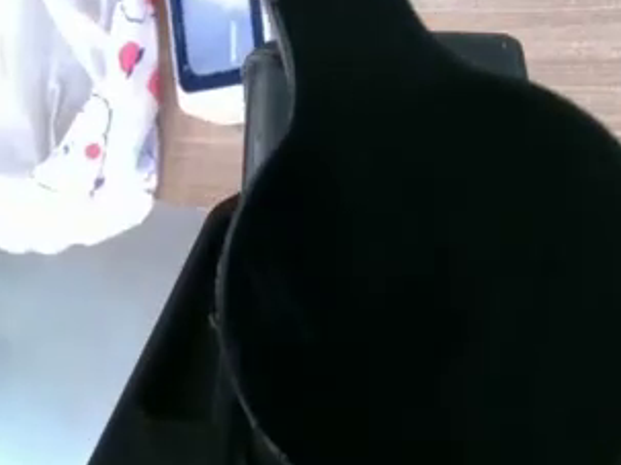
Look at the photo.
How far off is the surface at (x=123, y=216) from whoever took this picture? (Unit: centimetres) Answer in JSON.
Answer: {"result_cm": 59.4}
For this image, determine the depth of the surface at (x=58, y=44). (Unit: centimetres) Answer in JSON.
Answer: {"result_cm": 66.6}
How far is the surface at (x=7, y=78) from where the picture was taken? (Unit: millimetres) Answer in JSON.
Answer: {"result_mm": 663}
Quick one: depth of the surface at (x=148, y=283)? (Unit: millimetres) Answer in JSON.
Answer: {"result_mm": 1733}
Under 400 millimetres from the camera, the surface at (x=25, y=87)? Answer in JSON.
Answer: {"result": false}
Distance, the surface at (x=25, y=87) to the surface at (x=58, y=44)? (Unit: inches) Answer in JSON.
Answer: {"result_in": 2.2}
